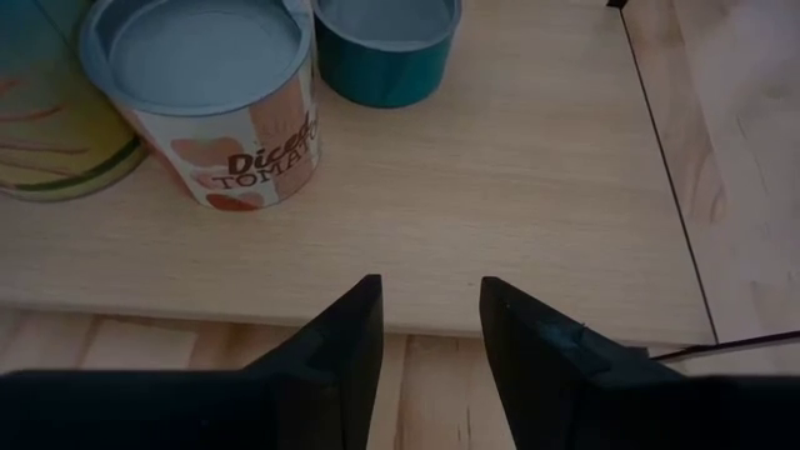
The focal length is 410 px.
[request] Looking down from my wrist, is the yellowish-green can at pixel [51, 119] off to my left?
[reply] yes
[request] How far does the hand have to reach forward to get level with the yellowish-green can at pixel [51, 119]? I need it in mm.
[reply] 38mm
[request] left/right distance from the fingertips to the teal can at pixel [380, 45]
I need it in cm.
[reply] 1.9cm to the left
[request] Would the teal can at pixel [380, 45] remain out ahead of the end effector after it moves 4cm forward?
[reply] yes
